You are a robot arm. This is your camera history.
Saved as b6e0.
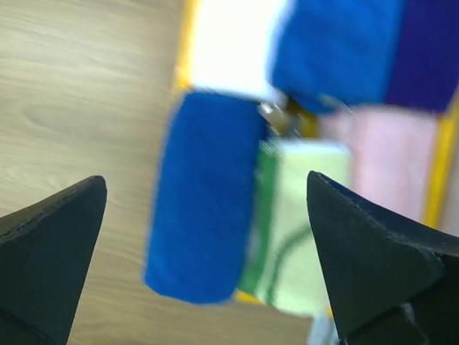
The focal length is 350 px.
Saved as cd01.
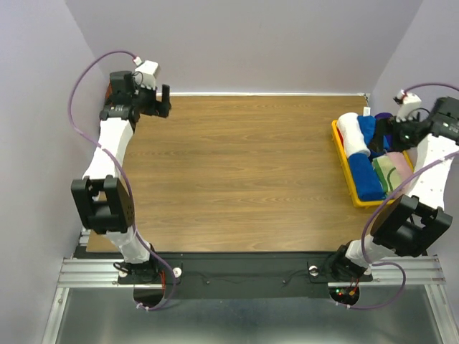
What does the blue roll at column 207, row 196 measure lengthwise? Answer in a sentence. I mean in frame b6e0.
That's around 16.3 cm.

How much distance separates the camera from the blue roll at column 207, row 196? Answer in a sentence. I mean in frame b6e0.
Its depth is about 26.6 cm.

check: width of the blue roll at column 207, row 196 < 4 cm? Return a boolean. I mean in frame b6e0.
False

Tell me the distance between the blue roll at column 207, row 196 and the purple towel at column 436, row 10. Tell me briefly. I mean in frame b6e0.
Looks like 22.6 cm.

